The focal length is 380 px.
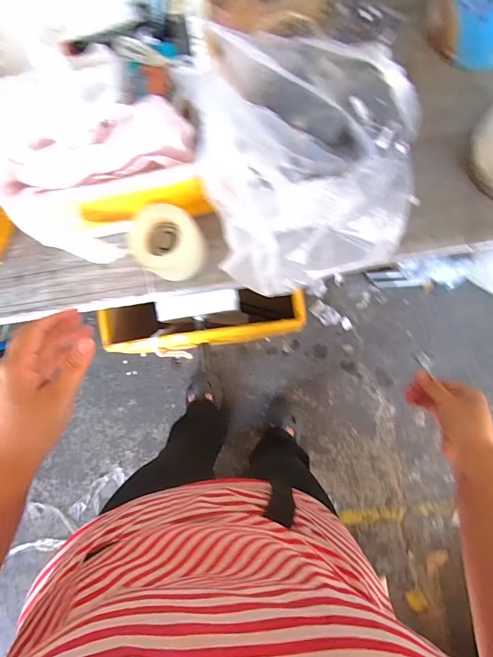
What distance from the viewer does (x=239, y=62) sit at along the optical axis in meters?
0.351

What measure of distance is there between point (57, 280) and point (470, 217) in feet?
1.619

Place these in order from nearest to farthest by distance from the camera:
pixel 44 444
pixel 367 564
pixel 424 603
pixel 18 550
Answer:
1. pixel 44 444
2. pixel 367 564
3. pixel 424 603
4. pixel 18 550

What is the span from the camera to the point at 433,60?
0.440 m

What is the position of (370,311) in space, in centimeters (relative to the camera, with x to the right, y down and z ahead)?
(38.8, -5.4, 119.4)

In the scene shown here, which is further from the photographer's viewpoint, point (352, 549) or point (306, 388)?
point (306, 388)

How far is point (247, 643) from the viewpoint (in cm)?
18.4

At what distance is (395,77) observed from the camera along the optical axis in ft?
1.185

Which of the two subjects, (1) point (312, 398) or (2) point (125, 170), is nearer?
(2) point (125, 170)

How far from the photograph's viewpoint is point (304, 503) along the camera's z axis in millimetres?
452

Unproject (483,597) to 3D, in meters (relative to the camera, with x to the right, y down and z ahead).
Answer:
(0.210, 0.239, 0.338)

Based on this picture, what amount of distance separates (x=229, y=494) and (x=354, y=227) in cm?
31.5

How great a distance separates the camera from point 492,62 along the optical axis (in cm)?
42.0

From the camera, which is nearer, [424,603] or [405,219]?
[405,219]

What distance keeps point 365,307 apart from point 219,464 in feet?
2.156

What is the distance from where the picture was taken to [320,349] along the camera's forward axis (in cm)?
119.6

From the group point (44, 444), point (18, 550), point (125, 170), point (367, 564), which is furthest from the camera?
point (18, 550)

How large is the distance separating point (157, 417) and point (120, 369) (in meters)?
0.202

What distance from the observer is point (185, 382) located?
1.248 meters

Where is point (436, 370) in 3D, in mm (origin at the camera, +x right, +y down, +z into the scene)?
(582, 128, 1166)

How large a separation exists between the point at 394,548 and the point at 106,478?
3.028 ft

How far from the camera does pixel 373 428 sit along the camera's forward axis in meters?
1.172

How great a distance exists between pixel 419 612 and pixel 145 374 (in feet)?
3.565
